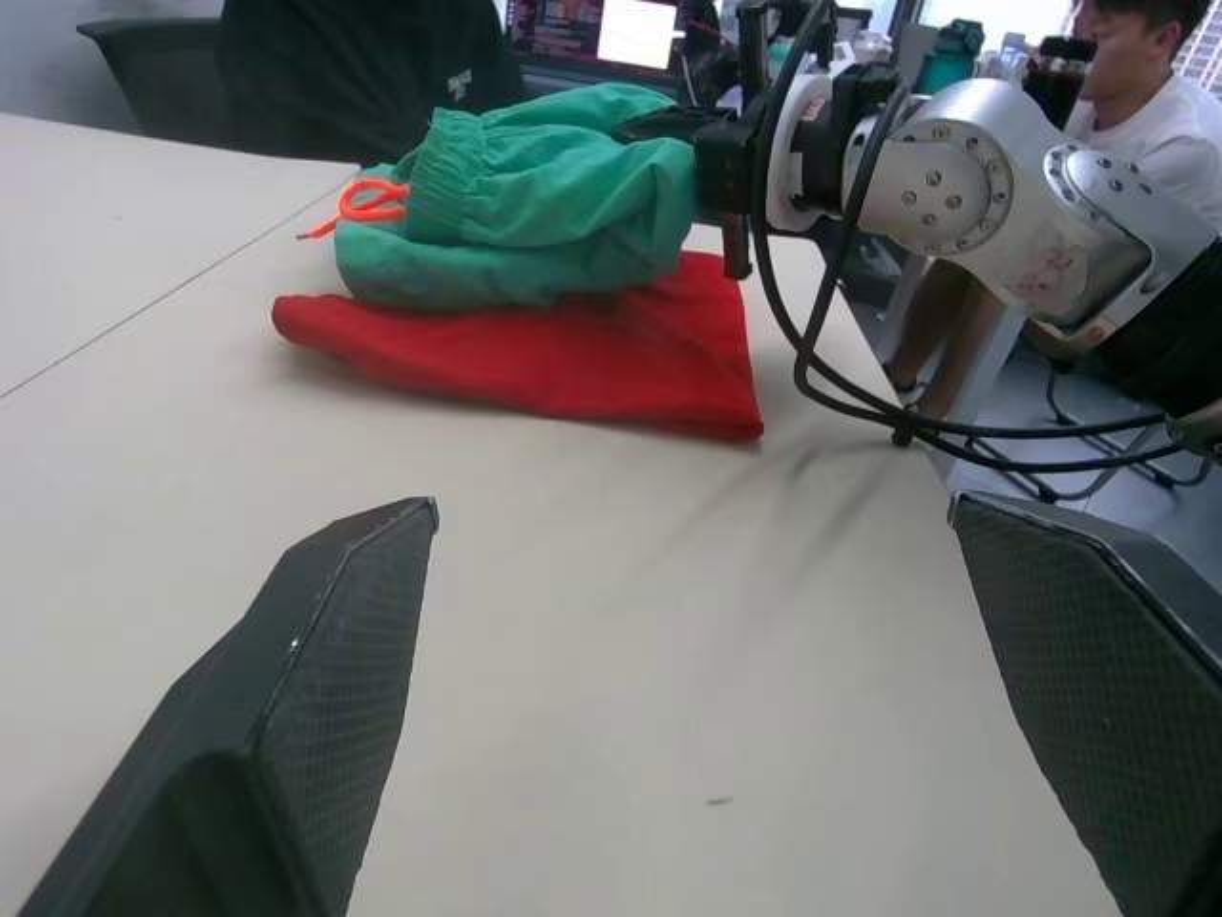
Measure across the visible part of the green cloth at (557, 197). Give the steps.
Physical span ≈ 17.2 cm
Edge pixels: (336, 230), (693, 177)
Span in the image = √((693 - 336)² + (230 - 177)²) = 361 px
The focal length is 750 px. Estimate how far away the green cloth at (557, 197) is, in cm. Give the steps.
Depth = focal length · physical span / span in the image = 750 · 17.2 / 361 = 35.7 cm
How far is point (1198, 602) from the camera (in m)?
0.07
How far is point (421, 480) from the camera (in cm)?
27.9
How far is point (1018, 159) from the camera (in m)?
0.28
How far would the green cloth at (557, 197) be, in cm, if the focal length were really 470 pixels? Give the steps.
Depth = focal length · physical span / span in the image = 470 · 17.2 / 361 = 22.4 cm
